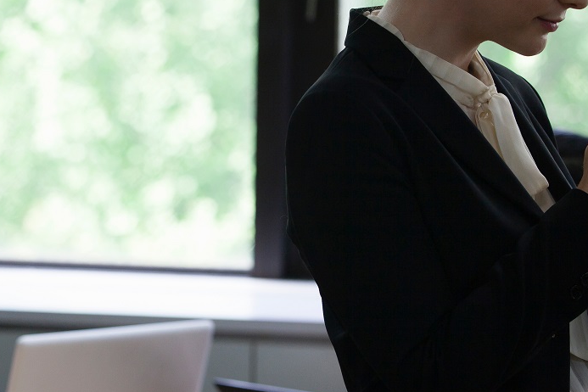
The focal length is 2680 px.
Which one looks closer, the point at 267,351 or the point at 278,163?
the point at 267,351

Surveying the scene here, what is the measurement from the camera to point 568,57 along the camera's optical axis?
731 centimetres

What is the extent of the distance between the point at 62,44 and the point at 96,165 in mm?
371

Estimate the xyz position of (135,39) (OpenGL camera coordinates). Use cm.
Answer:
(-46, 46, -785)

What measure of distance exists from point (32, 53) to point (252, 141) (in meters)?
0.72

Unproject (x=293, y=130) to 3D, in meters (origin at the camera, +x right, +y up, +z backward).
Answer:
(0.00, 0.06, -2.44)

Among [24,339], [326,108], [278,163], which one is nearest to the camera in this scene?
[326,108]

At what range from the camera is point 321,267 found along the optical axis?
2.36 metres

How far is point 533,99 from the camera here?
2882 millimetres

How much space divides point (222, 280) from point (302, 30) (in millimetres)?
767

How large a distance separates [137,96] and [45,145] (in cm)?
33

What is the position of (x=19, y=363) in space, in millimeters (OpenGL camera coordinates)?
(-421, -257, -4108)

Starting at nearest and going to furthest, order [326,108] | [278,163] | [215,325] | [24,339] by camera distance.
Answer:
[326,108] < [24,339] < [215,325] < [278,163]

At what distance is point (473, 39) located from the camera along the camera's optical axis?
256 cm

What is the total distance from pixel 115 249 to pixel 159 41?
676 mm

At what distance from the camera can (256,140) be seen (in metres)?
7.76

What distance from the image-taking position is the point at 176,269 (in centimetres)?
799

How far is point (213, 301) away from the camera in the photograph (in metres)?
7.01

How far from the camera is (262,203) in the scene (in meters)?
7.79

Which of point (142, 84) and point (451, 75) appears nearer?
point (451, 75)

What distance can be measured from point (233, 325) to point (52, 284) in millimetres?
1221

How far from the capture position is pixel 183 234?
7.97 meters
